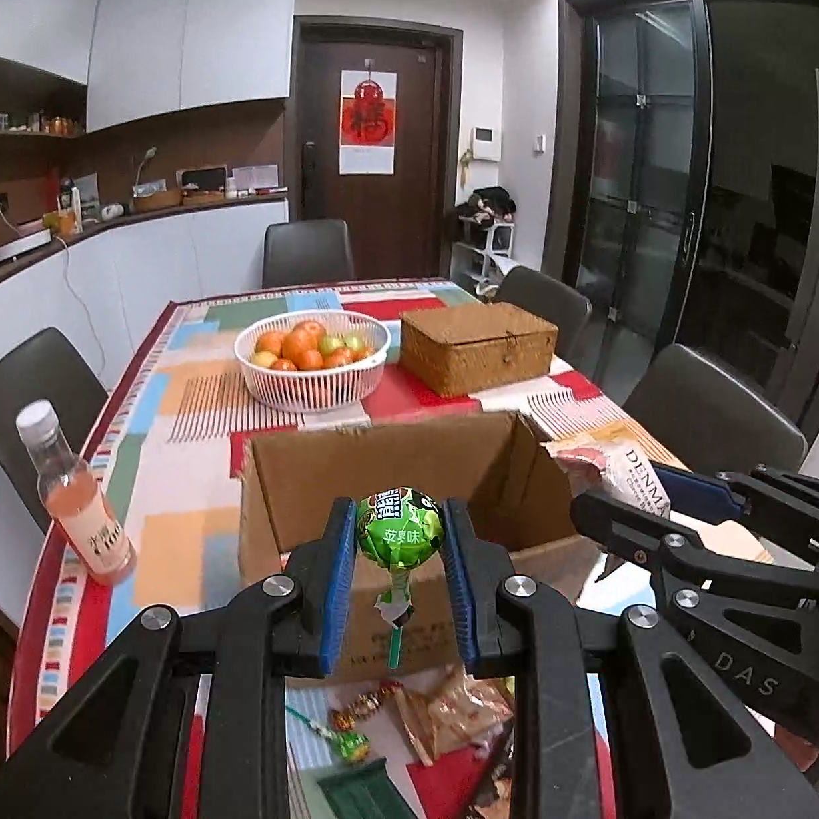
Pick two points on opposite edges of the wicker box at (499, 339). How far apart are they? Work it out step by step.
Real size ≈ 29.0 cm
Endpoints: (400, 360), (557, 327)
Size in the image = sqrt((557 - 400)^2 + (360 - 327)^2) = 160 px
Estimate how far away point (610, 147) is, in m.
1.41
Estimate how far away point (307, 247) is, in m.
1.63
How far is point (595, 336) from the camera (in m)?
1.84
